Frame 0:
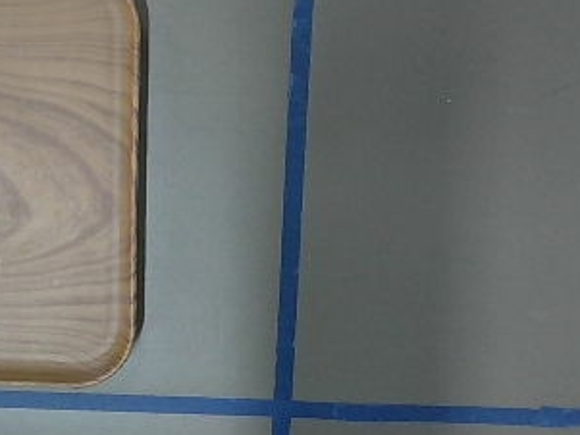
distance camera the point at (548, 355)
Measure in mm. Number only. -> 500
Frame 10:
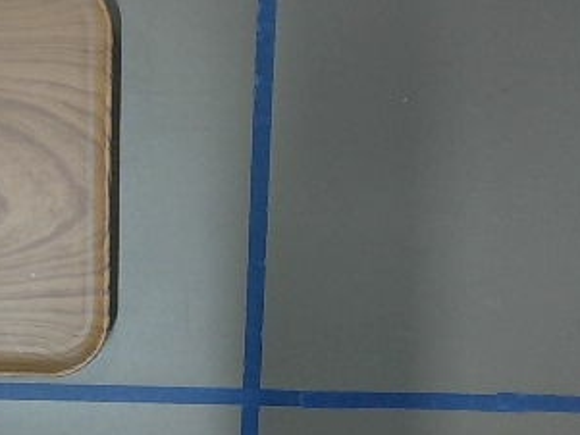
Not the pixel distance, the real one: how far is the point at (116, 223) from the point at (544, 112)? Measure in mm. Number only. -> 239
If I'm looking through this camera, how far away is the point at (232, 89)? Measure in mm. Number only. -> 477
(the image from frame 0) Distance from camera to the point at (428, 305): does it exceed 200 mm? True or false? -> true
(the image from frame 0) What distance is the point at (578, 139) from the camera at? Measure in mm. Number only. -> 474
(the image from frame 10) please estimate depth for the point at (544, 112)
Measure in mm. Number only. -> 497
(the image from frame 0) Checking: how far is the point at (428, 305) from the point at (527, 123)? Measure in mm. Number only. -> 107
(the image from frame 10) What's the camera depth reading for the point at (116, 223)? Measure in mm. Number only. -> 484
